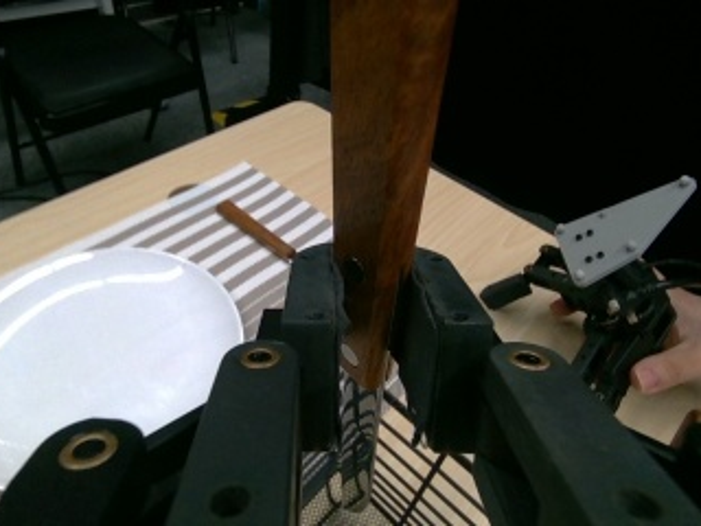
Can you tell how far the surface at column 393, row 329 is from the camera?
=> 100 mm
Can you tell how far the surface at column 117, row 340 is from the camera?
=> 345 mm
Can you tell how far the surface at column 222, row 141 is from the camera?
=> 553 mm
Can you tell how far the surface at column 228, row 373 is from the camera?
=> 66 mm
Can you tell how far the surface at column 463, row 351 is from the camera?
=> 77 mm
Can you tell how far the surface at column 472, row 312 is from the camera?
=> 80 mm
